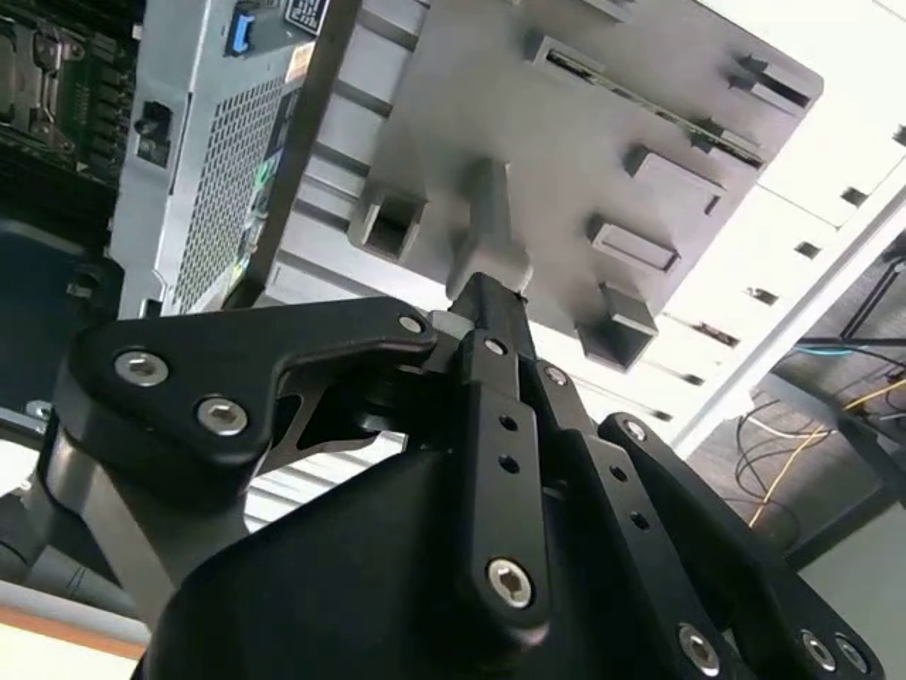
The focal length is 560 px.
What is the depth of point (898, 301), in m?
1.24
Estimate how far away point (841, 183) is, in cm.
34.3
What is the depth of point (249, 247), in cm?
34.8
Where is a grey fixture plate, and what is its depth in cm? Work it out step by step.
Location: (473, 98)
Edge pixels: (405, 76), (733, 209)
Size in the image = √((733 − 405)² + (209 − 76)²) = 354 px
True size ≈ 21.4 cm
Depth = focal length × true size ÷ size in the image = 560 × 21.4 ÷ 354 = 33.9 cm
